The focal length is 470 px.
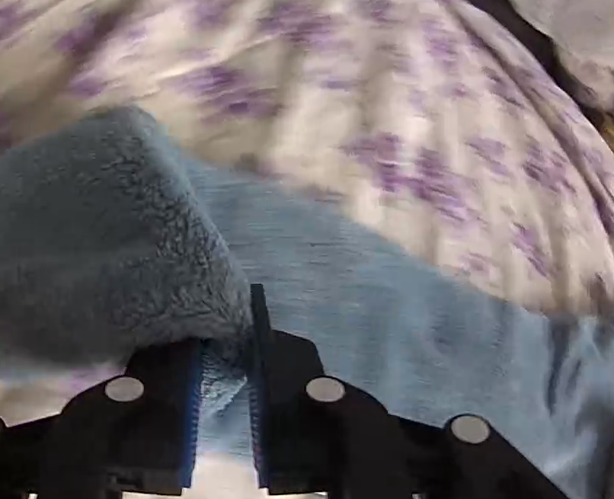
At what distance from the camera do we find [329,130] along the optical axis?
0.838 ft

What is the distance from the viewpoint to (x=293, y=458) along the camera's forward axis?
0.228 feet

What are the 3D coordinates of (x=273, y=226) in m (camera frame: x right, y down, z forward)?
(-0.014, -0.009, 0.194)

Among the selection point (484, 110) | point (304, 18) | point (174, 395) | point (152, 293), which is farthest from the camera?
point (484, 110)

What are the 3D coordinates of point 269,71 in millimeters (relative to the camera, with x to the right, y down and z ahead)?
(-20, -103, 259)

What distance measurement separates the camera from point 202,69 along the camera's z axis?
238 mm

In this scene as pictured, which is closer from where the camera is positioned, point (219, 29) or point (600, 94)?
point (219, 29)

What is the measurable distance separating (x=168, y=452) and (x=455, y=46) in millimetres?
434

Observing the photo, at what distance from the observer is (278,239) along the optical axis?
0.191 m

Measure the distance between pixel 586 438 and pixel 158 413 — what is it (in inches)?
10.91

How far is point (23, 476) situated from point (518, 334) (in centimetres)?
25.5

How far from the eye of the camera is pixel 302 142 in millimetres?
238

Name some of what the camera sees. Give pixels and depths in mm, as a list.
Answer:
- small garment [382,317]: 198 mm

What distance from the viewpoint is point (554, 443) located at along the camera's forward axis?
0.738ft

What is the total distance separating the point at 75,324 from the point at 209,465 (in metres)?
0.076

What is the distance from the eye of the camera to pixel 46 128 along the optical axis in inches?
6.62

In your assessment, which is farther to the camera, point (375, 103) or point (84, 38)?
point (375, 103)

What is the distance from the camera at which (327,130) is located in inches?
10.02
